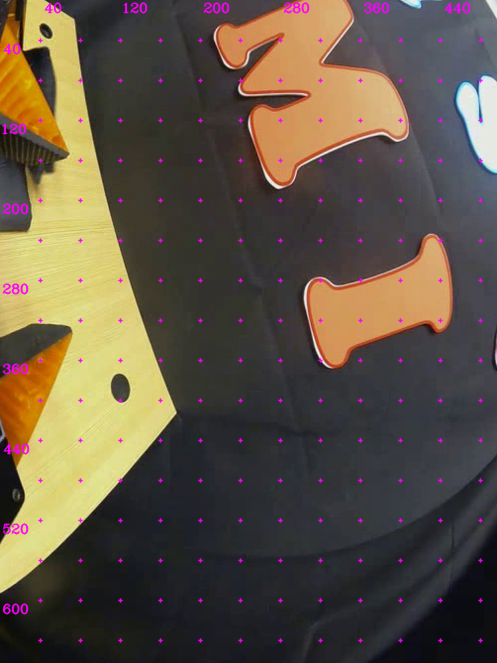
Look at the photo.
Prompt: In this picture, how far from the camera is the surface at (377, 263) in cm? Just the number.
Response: 49.2

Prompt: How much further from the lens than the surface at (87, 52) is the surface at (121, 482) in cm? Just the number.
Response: 36.2

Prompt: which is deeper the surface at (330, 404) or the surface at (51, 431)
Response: surface at (330, 404)

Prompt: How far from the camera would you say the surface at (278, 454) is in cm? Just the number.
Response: 68.5

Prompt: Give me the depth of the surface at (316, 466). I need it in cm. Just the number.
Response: 66.6

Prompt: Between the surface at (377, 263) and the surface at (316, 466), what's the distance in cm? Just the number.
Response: 45.2

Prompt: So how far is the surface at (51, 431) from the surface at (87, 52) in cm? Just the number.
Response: 91.3

